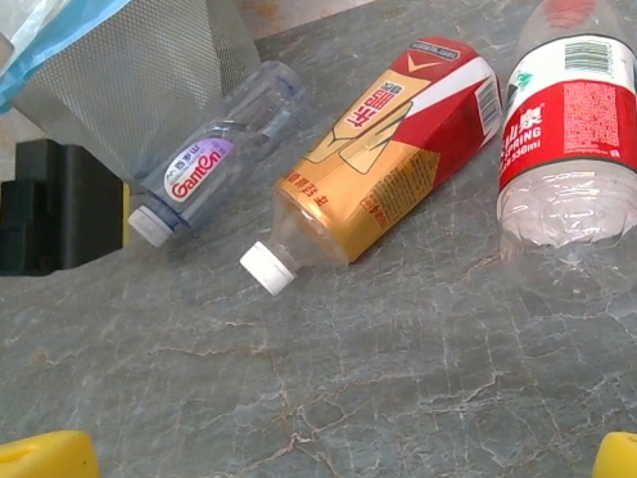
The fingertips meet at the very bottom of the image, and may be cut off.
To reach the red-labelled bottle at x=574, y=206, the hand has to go right.
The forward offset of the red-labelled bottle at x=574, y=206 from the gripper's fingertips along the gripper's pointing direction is 0.123 m.
